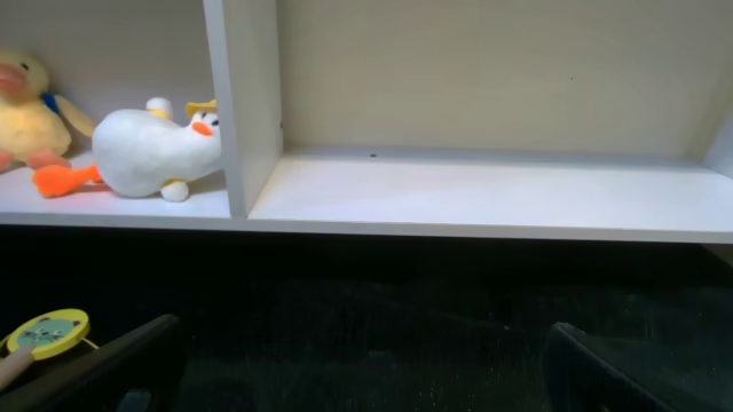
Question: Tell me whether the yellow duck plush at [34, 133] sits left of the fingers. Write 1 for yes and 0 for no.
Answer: 1

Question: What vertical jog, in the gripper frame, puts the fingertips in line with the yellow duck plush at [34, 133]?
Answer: 3.7cm down

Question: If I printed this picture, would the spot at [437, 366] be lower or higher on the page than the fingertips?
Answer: lower

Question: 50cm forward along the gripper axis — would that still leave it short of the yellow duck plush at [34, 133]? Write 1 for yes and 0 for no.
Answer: 0

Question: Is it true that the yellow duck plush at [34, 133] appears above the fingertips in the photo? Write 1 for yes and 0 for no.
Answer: 1

